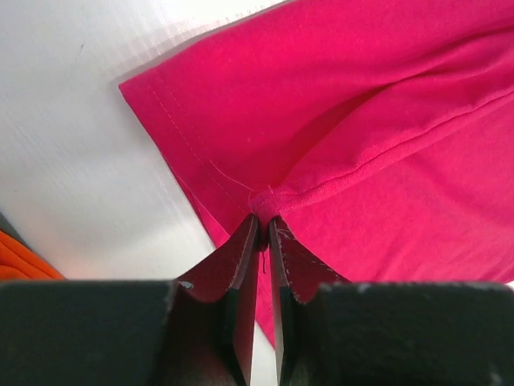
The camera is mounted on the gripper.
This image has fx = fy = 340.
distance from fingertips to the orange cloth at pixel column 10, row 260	13.2 cm
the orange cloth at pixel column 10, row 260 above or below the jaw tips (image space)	below
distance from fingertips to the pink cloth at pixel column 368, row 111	10.2 cm
